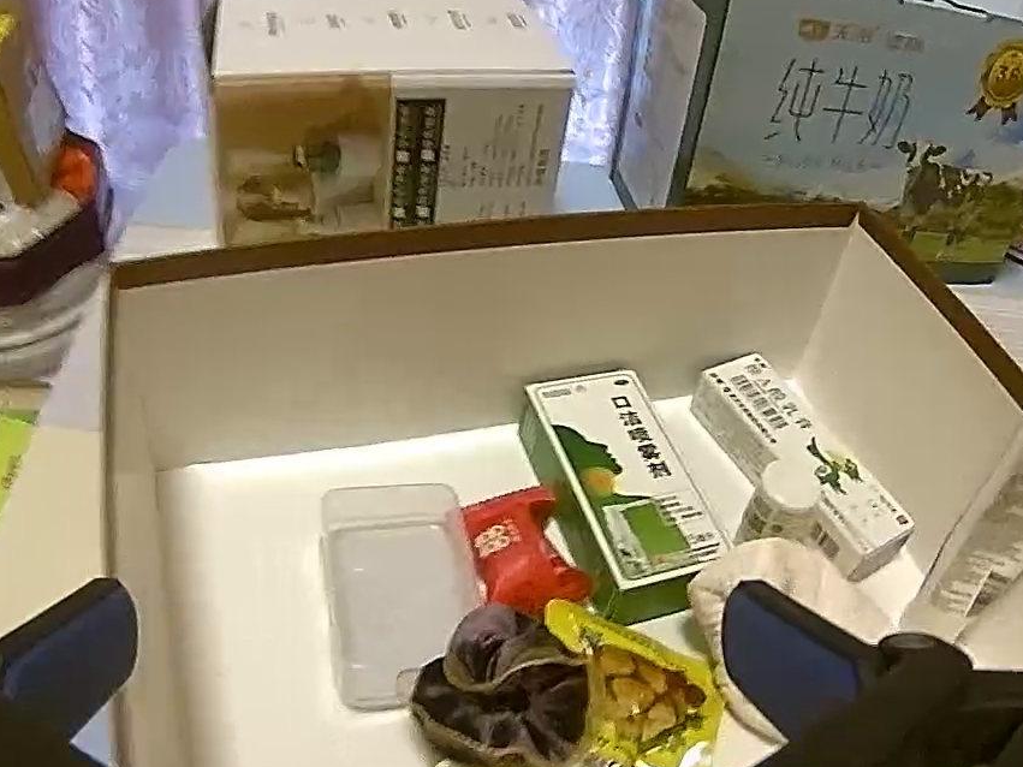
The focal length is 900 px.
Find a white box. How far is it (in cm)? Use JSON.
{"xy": [364, 103], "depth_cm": 42.2}
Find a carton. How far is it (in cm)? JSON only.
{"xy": [798, 59], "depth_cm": 42.7}
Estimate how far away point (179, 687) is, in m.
0.316
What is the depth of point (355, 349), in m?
0.375
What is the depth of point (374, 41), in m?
0.441
